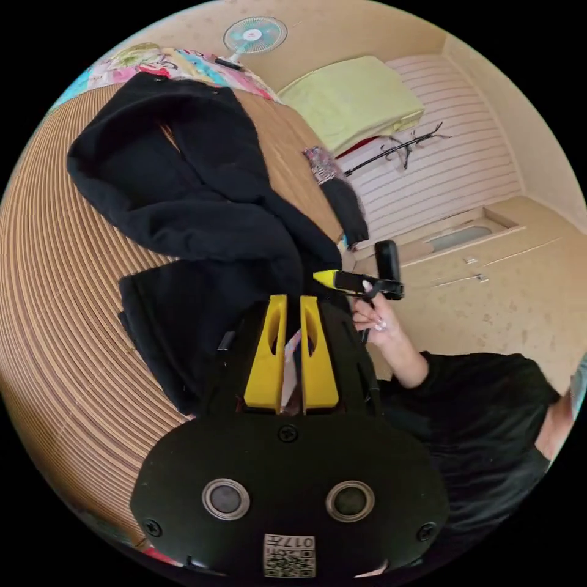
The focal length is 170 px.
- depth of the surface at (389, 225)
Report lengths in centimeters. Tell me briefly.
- From the viewpoint of this photo, the surface at (389, 225) is 207.0 cm away.
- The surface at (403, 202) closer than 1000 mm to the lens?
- no
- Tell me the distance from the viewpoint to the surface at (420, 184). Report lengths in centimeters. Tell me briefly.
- The depth of the surface at (420, 184) is 154.4 cm.
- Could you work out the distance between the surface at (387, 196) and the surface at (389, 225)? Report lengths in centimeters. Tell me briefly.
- Measured point to point, the surface at (387, 196) and the surface at (389, 225) are 40.4 cm apart.
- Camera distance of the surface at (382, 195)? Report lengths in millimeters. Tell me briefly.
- The depth of the surface at (382, 195) is 1852 mm.
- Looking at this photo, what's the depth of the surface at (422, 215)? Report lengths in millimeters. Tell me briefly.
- The z-distance from the camera to the surface at (422, 215) is 1785 mm.
